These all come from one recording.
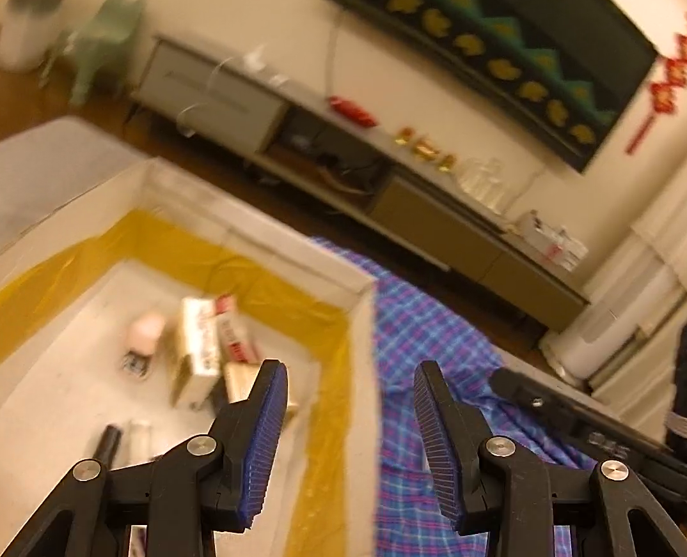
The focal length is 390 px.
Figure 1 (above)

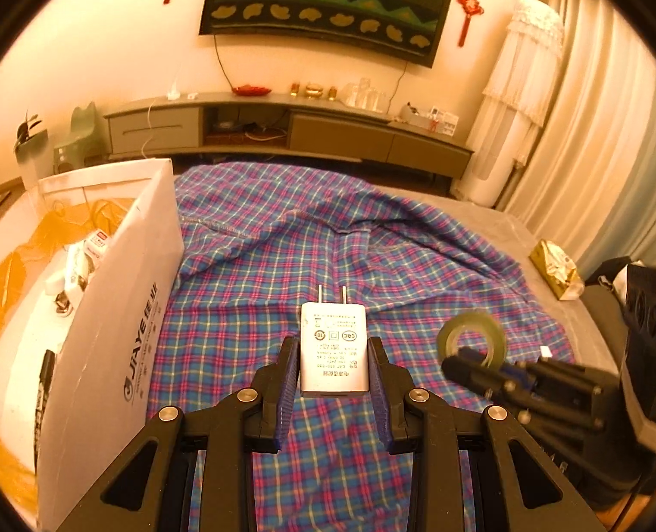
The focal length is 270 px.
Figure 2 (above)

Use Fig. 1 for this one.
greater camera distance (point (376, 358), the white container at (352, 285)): point (376, 358)
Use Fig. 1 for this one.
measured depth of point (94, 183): 0.4 meters
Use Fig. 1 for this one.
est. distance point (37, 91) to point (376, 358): 1.9 meters
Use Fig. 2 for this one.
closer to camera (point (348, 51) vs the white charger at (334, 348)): the white charger at (334, 348)
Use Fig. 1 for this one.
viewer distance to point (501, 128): 1.7 meters
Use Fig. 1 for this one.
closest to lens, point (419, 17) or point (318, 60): point (419, 17)
